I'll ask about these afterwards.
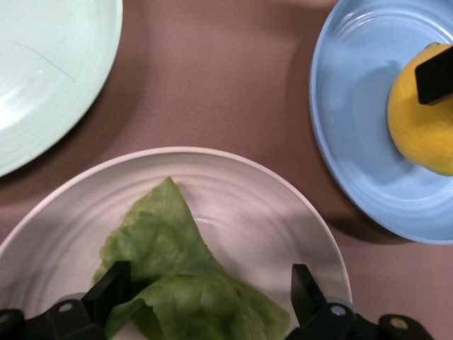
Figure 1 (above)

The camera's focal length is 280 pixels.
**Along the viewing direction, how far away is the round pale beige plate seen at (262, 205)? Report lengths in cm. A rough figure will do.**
About 17 cm.

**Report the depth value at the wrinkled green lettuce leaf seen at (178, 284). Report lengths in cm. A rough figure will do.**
Approximately 14 cm.

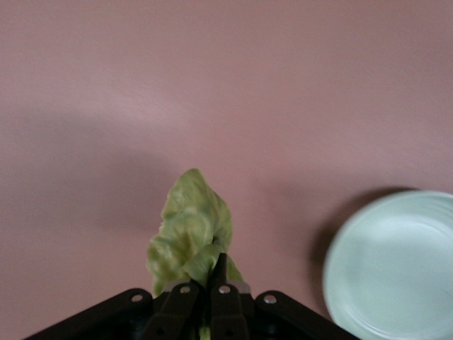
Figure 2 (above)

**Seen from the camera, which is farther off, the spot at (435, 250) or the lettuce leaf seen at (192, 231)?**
I think the spot at (435, 250).

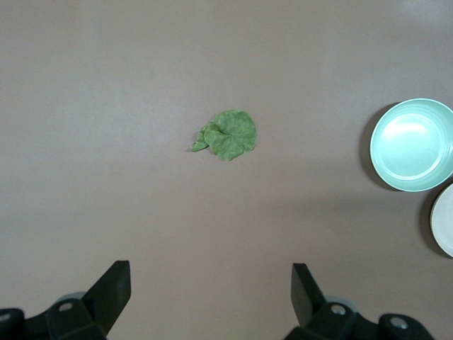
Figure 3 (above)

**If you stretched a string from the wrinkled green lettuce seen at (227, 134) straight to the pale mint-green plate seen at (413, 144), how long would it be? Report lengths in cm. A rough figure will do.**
It's about 41 cm.

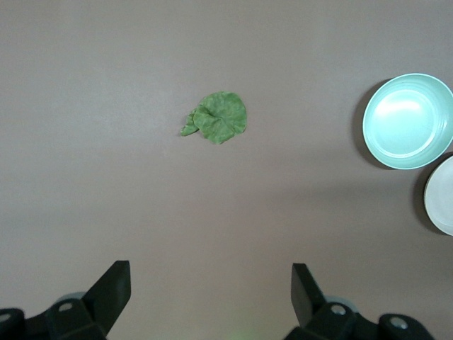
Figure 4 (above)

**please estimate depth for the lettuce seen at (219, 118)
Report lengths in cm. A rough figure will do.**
Approximately 59 cm.

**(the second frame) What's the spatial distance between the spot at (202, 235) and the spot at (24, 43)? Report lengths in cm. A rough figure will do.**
They're about 35 cm apart.

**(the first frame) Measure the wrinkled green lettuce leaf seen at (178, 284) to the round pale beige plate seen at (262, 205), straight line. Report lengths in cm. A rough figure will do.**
Best guess: 7 cm.

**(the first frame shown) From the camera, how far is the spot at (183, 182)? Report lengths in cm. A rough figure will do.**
16 cm.

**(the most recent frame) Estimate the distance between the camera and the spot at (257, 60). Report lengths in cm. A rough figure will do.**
Depth: 58 cm.

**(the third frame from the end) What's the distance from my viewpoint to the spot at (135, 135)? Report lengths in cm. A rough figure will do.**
Looks like 33 cm.

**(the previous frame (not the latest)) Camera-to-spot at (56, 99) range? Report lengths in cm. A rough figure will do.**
Depth: 61 cm.

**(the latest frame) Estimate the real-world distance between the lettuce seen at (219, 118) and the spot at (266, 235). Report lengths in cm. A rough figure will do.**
I'd say 29 cm.

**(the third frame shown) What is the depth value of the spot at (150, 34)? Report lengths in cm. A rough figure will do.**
That's 59 cm.

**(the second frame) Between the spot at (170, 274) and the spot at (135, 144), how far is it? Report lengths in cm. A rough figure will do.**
Approximately 22 cm.

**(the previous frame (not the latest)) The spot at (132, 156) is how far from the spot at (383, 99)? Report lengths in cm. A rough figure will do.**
roughly 57 cm

